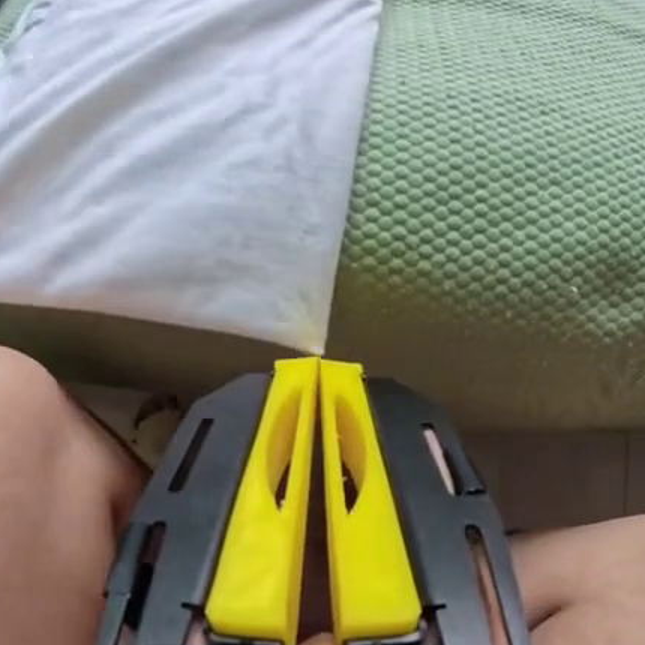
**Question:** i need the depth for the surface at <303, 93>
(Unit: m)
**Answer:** 0.203 m

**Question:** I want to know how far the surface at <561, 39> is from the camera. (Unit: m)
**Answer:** 0.223 m

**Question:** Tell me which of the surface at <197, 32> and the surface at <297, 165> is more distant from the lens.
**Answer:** the surface at <197, 32>

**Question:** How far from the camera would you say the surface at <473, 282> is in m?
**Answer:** 0.187 m

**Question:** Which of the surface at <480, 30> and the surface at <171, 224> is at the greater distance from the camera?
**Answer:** the surface at <480, 30>

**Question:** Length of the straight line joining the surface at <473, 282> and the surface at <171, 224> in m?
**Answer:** 0.144 m

